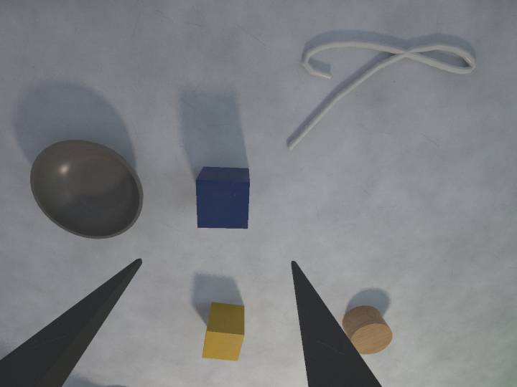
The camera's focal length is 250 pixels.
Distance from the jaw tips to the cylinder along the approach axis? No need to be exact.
About 0.10 meters.
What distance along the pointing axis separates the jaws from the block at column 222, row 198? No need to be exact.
About 0.07 meters.
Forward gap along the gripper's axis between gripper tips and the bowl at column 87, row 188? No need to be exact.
About 0.10 meters.
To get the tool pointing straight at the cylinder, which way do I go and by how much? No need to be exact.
0.17 meters to the right, 0.18 meters down.
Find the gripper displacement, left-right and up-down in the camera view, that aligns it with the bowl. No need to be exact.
0.15 meters to the left, 0.01 meters up.
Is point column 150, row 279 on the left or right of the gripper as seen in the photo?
Left.
